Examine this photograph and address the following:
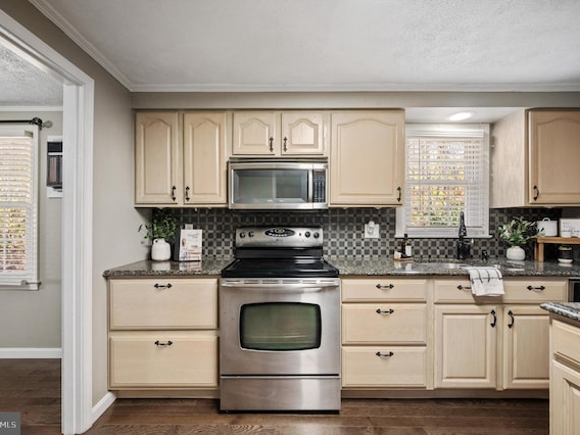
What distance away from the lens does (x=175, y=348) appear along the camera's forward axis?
2.17m

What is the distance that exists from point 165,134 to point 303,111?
3.65 feet

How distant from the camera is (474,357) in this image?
2251 millimetres

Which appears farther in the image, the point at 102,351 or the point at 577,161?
the point at 577,161

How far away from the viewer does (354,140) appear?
2559 millimetres

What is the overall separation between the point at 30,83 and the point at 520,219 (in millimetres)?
4183

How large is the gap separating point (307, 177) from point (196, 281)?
1117mm

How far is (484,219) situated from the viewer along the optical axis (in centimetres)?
297

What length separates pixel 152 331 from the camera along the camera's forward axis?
2168 mm

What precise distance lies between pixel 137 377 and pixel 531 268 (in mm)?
2891

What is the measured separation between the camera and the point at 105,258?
6.95ft

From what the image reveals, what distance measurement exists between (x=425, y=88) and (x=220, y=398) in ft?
8.91

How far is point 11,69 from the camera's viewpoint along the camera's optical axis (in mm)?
2166

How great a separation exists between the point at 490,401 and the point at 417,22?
8.26ft

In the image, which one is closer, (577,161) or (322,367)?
(322,367)

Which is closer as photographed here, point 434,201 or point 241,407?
point 241,407

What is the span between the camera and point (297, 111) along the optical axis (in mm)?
2548

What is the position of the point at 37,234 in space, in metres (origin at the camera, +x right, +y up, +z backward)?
(-2.34, -0.16, -2.87)

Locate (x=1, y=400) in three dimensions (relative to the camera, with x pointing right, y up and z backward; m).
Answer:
(-2.04, -1.30, -2.19)

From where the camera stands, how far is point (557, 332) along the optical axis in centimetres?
144

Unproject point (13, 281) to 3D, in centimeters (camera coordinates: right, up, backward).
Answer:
(-253, -58, -283)
